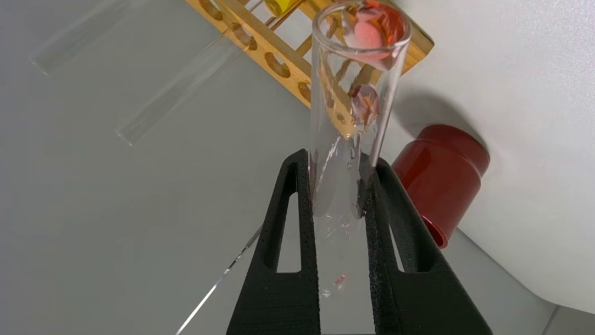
Input: Could you check which is nearer to the camera, the surface at <69, 305> or the surface at <534, 14>?
A) the surface at <69, 305> B) the surface at <534, 14>
Output: B
Input: Calculate the distance from the surface at <481, 64> to the surface at <544, 56>.
A) 6.0 centimetres B) 4.0 centimetres
Output: B
Input: how much further back is the surface at <60, 222> compared to the surface at <467, 11>
A) 5.8 centimetres B) 17.6 centimetres C) 10.1 centimetres
Output: B
Input: In this picture, how far from the camera is the surface at <5, 102>?
A) 79.8 centimetres B) 39.4 centimetres C) 161.7 centimetres
Output: B
Input: Find the distance between the surface at <481, 64> and the camera.
A) 34.9 centimetres B) 50.3 centimetres C) 24.2 centimetres
Output: C
Input: Give the depth of the surface at <544, 56> relative to the camera.
A) 83.7 centimetres B) 168.4 centimetres C) 41.6 centimetres D) 20.7 centimetres
Output: D
Input: What is the direct line distance between the surface at <5, 102> and the surface at <69, 305>?
A) 64.0 centimetres B) 106.1 centimetres C) 23.3 centimetres D) 38.6 centimetres
Output: C
